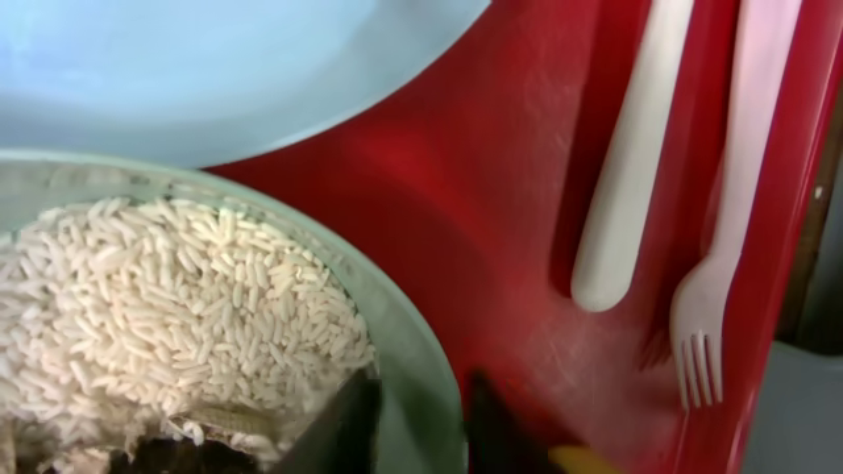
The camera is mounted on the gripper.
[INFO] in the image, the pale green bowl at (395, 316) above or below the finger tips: above
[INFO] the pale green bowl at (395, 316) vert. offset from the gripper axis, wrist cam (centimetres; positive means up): +1.5
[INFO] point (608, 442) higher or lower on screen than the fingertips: lower
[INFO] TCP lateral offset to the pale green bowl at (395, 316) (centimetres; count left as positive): +0.5
